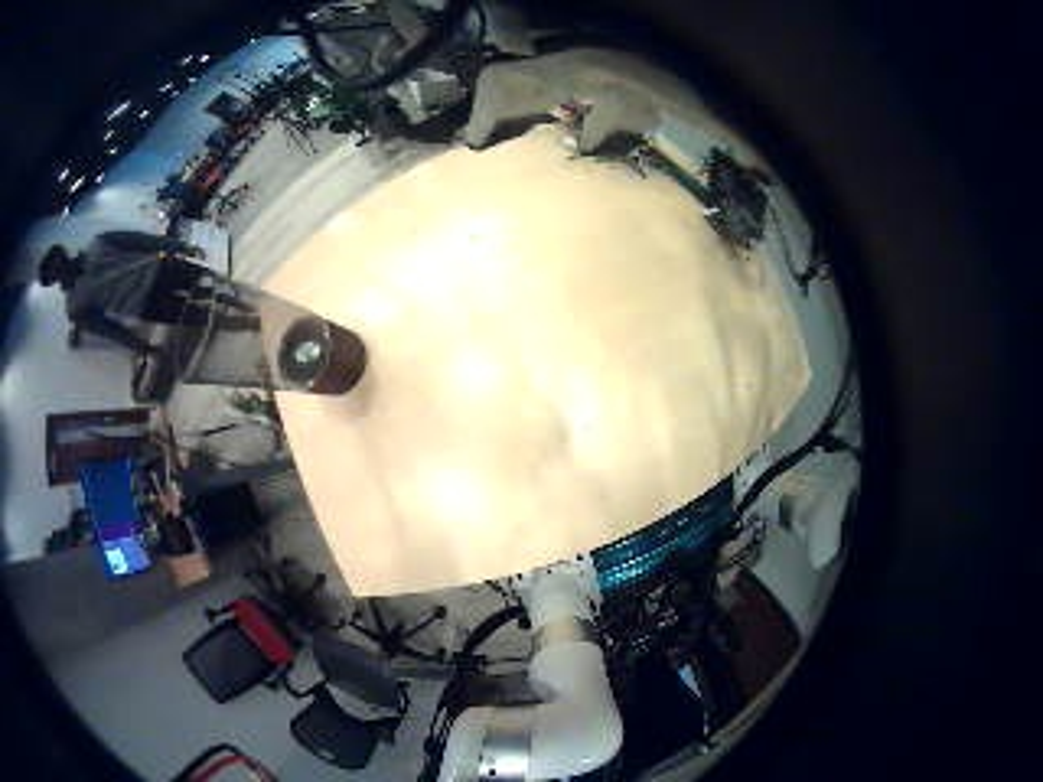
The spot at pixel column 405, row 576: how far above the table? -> It's 0.0 inches up.
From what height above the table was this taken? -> The camera is at 13.5 inches.
